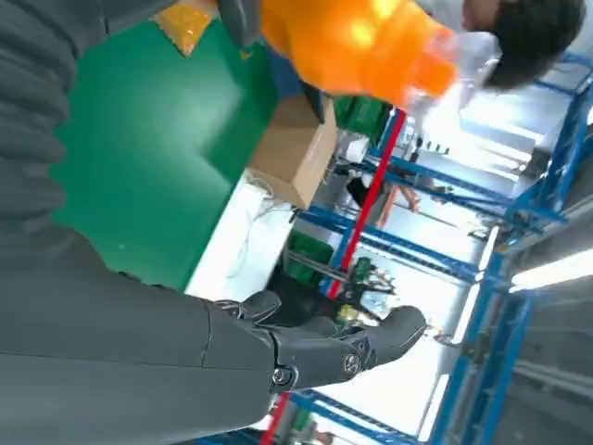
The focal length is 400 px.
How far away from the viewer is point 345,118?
2.73 meters

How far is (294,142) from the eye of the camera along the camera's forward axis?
2.885 ft

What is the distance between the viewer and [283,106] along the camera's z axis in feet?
2.98

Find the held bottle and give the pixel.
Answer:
(358, 42)

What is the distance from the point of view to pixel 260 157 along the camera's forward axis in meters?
0.90
